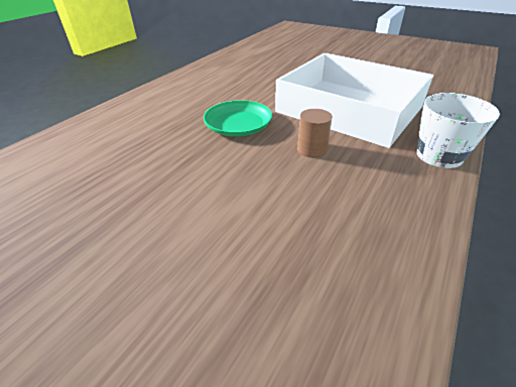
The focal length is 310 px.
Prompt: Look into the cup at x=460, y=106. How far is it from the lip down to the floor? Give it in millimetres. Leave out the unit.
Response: 55

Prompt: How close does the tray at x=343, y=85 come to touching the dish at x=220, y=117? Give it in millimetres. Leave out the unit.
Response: 19

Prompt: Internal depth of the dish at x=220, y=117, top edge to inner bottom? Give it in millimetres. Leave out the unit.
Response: 12

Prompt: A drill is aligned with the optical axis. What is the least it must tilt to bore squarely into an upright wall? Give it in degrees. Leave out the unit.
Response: 41

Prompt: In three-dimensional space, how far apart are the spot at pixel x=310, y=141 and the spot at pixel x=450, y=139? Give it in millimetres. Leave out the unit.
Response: 143

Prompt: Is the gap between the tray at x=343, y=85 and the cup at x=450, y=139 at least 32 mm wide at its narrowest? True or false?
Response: false

